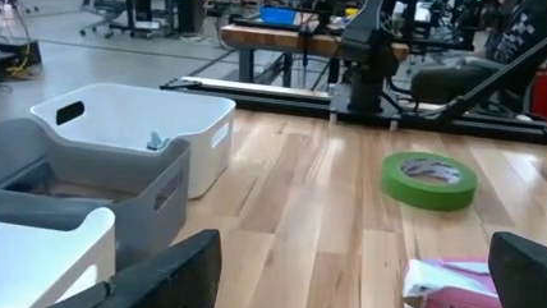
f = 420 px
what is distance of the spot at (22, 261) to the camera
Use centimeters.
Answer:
32 centimeters.
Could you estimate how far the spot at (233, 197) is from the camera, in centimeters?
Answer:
48 centimeters.
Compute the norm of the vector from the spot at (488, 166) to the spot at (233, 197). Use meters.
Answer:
0.39 meters.
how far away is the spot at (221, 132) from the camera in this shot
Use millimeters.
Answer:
504 millimeters.
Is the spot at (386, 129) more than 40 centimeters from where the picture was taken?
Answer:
Yes.
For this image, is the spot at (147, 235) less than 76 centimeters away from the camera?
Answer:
Yes.
